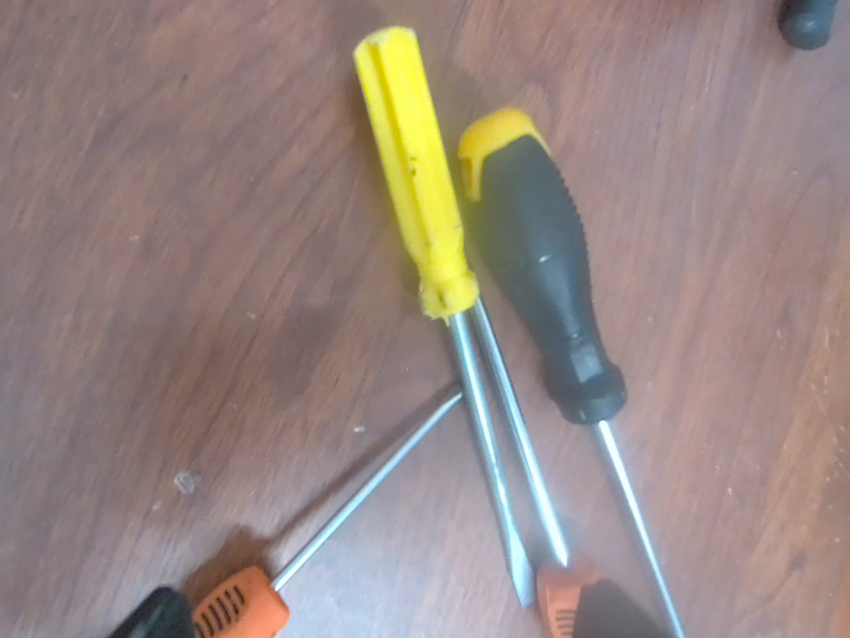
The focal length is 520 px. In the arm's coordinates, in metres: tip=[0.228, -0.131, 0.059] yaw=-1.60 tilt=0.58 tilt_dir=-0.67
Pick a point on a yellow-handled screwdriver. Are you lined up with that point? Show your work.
Yellow-handled screwdriver: at (414, 178)
Going straight down, the gripper lands at: (320, 495)
Offset right in the image ≈ 0.020 m
Offset up in the image ≈ 0.079 m
Image right, in the arm's axes = (cos(yaw), sin(yaw)) = (cos(-1.60), sin(-1.60)) = (-0.029, -1.000)
Image up, in the arm's axes = (-sin(yaw), cos(yaw)) = (1.000, -0.029)
Move = offset right * image right + offset up * image up = 0.020 * (-0.029, -1.000) + 0.079 * (1.000, -0.029) = (0.078, -0.022) m
Target = tip + move = (0.228, -0.131) + (0.078, -0.022) = (0.306, -0.153) m
Distance to move = sqrt(0.078^2 + (-0.022)^2) = 0.081 m
Lined up (within 0.02 m)? 0.081 >= 0.02, so no
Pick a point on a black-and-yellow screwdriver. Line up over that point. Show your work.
Black-and-yellow screwdriver: at (535, 260)
Going straight down, the gripper lands at: (320, 495)
Offset right in the image ≈ 0.053 m
Offset up in the image ≈ 0.060 m
Image right, in the arm's axes = (cos(yaw), sin(yaw)) = (cos(-1.60), sin(-1.60)) = (-0.029, -1.000)
Image up, in the arm's axes = (-sin(yaw), cos(yaw)) = (1.000, -0.029)
Move = offset right * image right + offset up * image up = 0.053 * (-0.029, -1.000) + 0.060 * (1.000, -0.029) = (0.058, -0.055) m
Target = tip + move = (0.228, -0.131) + (0.058, -0.055) = (0.286, -0.186) m
Distance to move = sqrt(0.058^2 + (-0.055)^2) = 0.080 m
Already lined up (within 0.02 m)? 0.080 >= 0.02, so no
